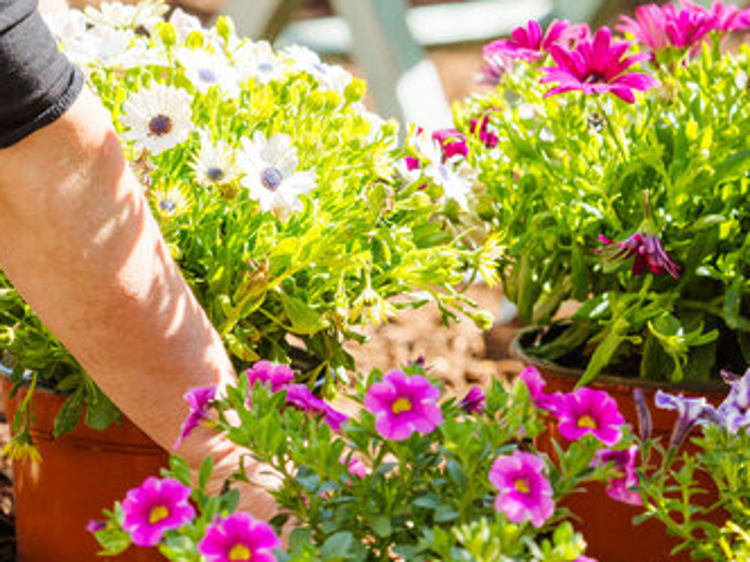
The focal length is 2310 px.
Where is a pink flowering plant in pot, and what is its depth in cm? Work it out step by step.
Location: (385, 511)
Endpoints: (96, 529), (624, 479)
Span in the image = √((624 − 96)² + (529 − 479)²) = 530 px
Physical span ≈ 29.1 cm
Distance from the camera = focal length × physical span ÷ span in the image = 2310 × 29.1 ÷ 530 = 126.8 cm
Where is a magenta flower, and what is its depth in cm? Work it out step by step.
Location: (597, 68)
Endpoints: (545, 68), (658, 82)
Span in the image = √((658 − 545)² + (82 − 68)²) = 114 px
Physical span ≈ 7.4 cm
Distance from the camera = focal length × physical span ÷ span in the image = 2310 × 7.4 ÷ 114 = 149.9 cm
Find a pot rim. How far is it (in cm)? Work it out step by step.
Location: (608, 380)
Endpoints: (511, 348), (726, 393)
Span in the image = √((726 − 511)² + (393 − 348)²) = 220 px
Physical span ≈ 15.2 cm
Distance from the camera = focal length × physical span ÷ span in the image = 2310 × 15.2 ÷ 220 = 159.6 cm
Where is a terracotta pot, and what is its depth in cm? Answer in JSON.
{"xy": [617, 517], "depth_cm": 151.9}
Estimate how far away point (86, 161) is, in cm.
130.1
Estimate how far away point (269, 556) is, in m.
1.214
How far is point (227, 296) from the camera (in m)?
1.458
